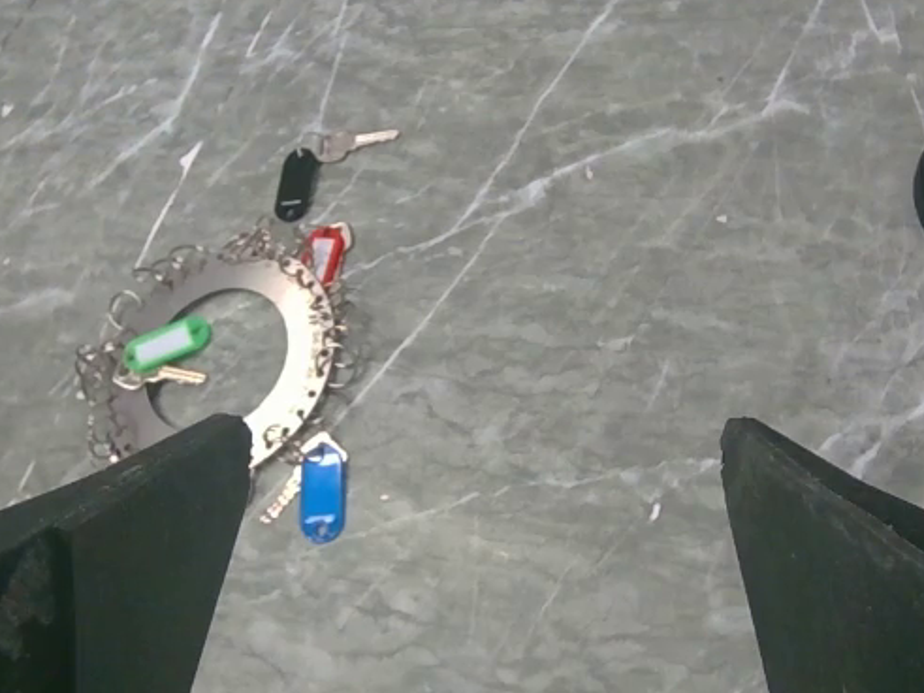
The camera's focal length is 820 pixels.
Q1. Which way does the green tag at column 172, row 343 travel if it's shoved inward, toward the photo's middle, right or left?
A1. right

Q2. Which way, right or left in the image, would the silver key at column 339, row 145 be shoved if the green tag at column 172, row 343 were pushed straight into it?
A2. right

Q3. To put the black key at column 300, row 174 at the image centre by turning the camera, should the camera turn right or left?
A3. left

